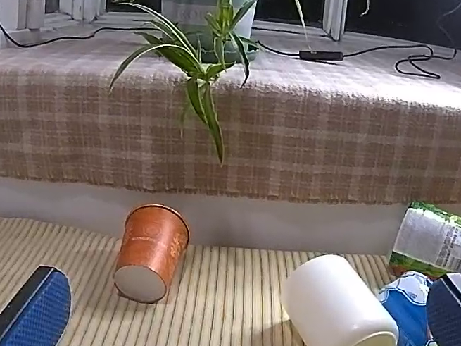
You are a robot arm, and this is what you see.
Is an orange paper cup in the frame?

Yes

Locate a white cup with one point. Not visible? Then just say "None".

(337, 316)

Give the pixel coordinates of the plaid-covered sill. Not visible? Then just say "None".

(256, 122)

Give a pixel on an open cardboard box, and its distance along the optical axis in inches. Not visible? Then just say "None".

None

